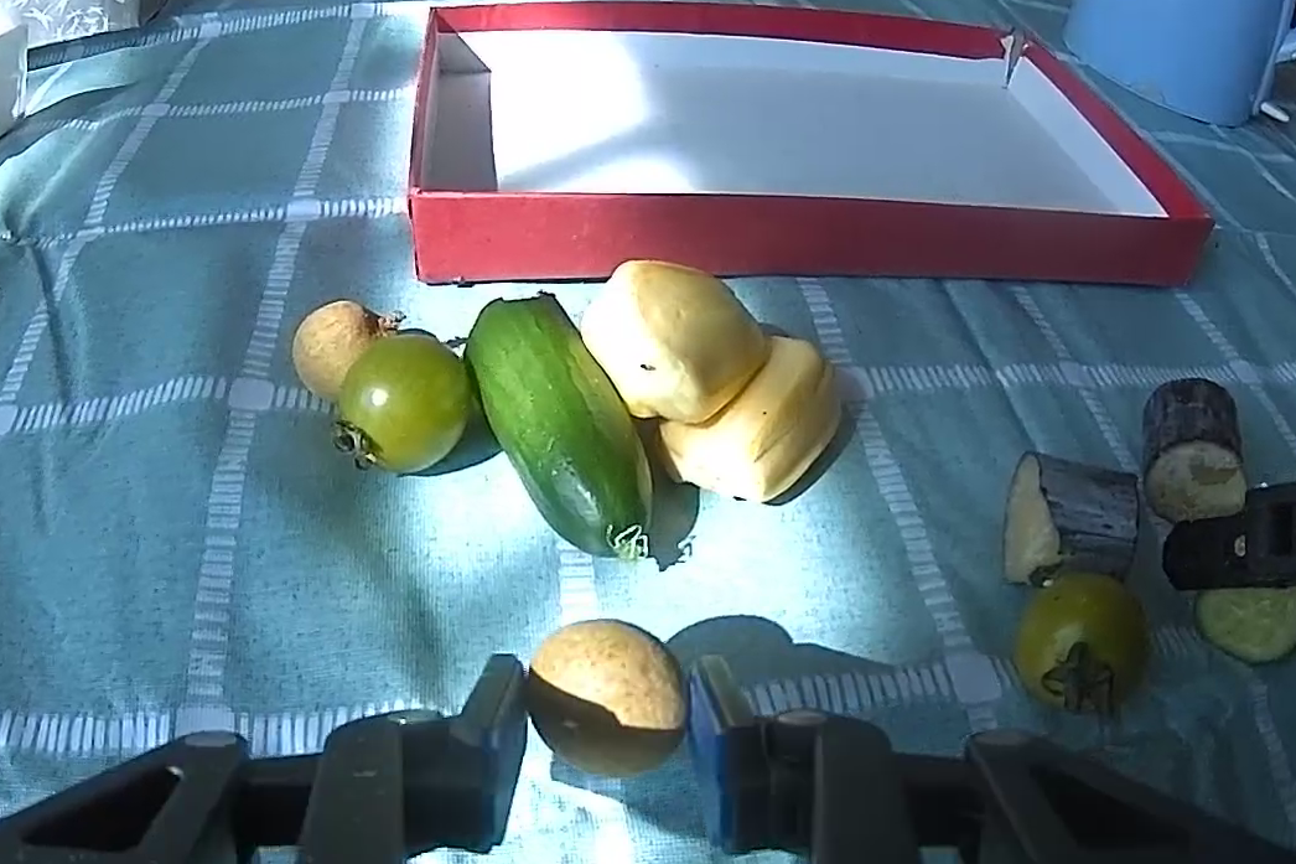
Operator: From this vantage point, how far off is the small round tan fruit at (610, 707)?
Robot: 14.0 cm.
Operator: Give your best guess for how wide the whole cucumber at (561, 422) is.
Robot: 3.0 cm.
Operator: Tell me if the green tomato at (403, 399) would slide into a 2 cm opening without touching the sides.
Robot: Nope.
